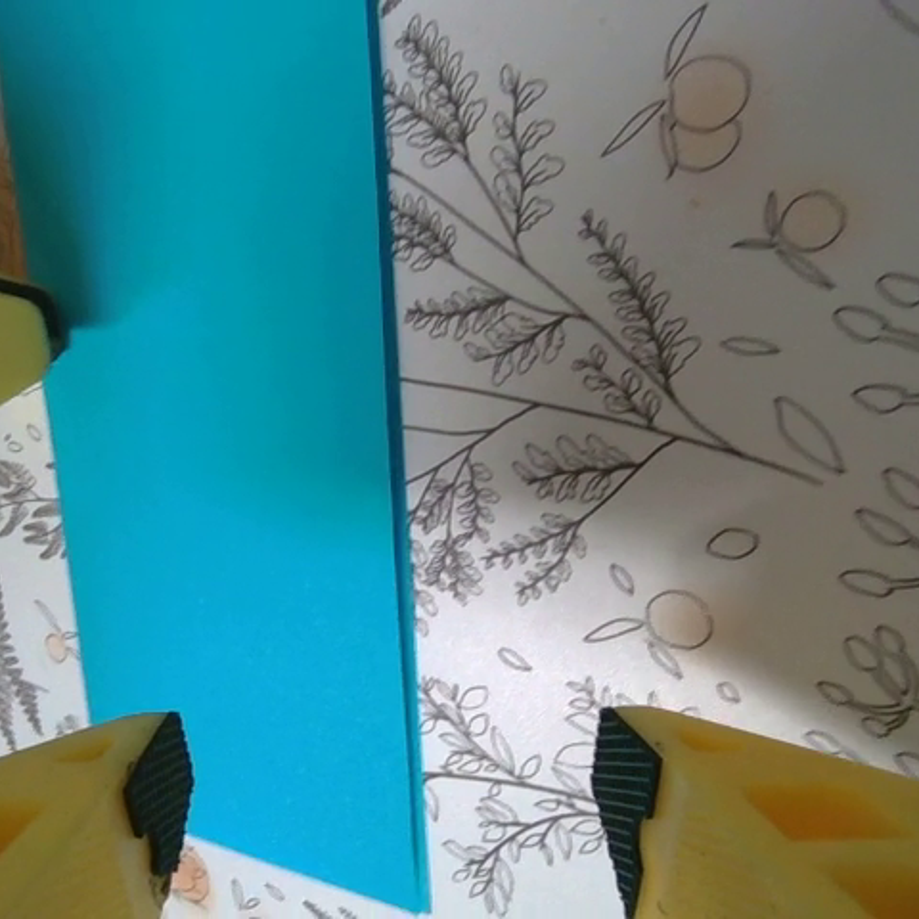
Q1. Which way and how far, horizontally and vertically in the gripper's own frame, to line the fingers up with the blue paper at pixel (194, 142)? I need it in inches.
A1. left: 1.4 in, then up: 2.6 in

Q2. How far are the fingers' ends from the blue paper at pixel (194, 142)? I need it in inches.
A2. 4.3 in

